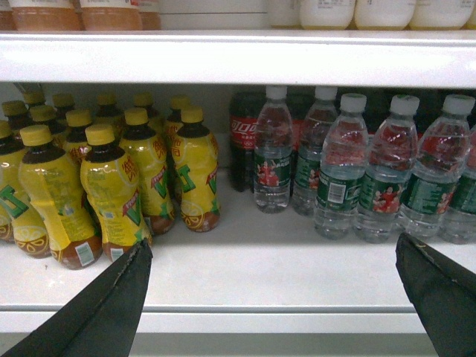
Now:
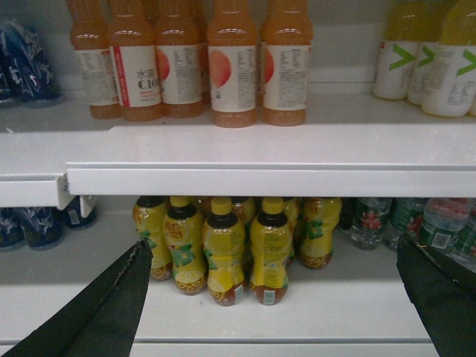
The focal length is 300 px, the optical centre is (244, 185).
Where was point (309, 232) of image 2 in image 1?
[181, 183]
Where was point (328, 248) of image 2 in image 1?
[208, 205]
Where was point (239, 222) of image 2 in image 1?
[63, 158]
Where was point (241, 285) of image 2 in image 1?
[86, 242]
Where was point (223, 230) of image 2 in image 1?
[34, 166]
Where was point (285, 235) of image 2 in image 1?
[115, 173]
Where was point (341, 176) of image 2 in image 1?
[93, 54]
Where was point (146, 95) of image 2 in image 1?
out of view
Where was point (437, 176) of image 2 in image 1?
[228, 53]
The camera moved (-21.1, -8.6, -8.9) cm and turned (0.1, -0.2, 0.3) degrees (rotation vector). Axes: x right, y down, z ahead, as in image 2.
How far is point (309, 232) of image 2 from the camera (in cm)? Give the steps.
In image 1: (181, 183)
Lens distortion: small
With the camera's turn undone = (181, 183) rotated by (-0.1, 0.2, -0.3) degrees = (182, 184)
Parallax in x = 182 - 309 = -127 px
Pixels from centre = 182 - 244 = -62 px
Depth = (focal length × move right - pixels from centre × move ahead) / parallax = (300 × (-21.1) - (-62) × (-8.9)) / (-127) = (-6330 - 551.8) / (-127) = -6881.8 / (-127) = 54.2 cm
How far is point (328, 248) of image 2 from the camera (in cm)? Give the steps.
In image 1: (208, 205)
Lens distortion: small
With the camera's turn undone = (208, 205) rotated by (-0.1, 0.2, -0.3) degrees = (209, 206)
Parallax in x = 209 - 328 = -119 px
Pixels from centre = 209 - 244 = -35 px
Depth = (focal length × move right - pixels from centre × move ahead) / parallax = (300 × (-21.1) - (-35) × (-8.9)) / (-119) = (-6330 - 311.5) / (-119) = -6641.5 / (-119) = 55.8 cm
